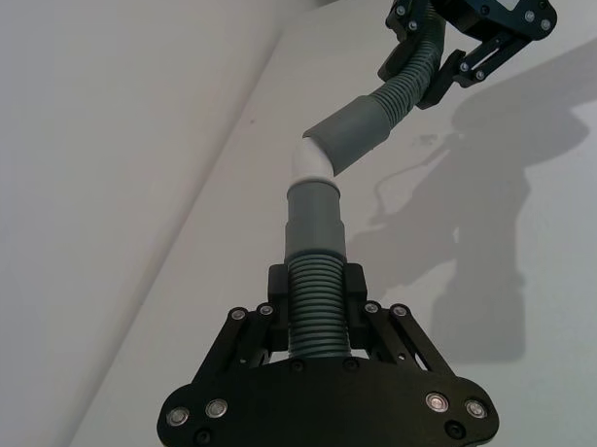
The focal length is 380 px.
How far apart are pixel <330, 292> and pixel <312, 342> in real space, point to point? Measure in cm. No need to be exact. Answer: 2cm
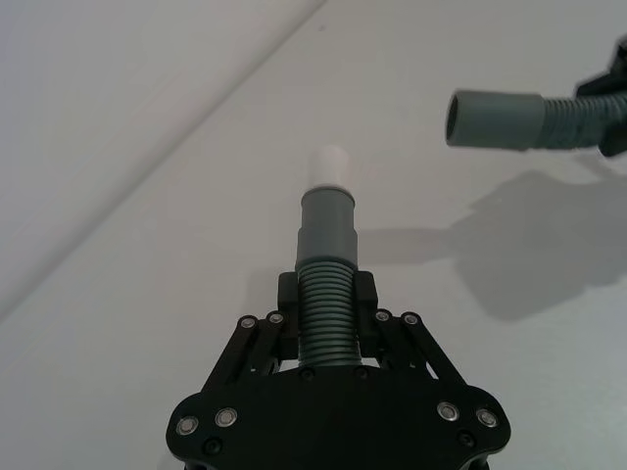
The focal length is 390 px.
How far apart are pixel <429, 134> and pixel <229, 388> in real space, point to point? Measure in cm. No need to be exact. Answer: 25cm
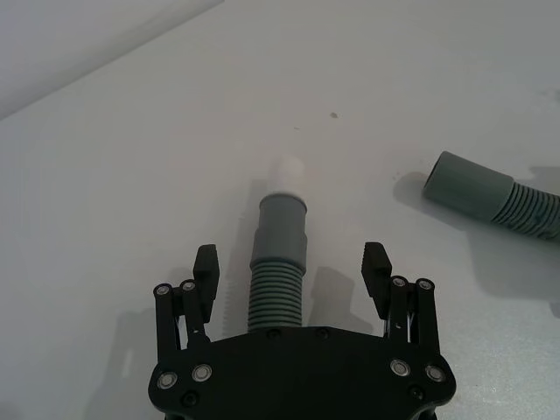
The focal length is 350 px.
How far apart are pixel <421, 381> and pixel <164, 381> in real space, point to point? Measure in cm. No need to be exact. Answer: 7cm
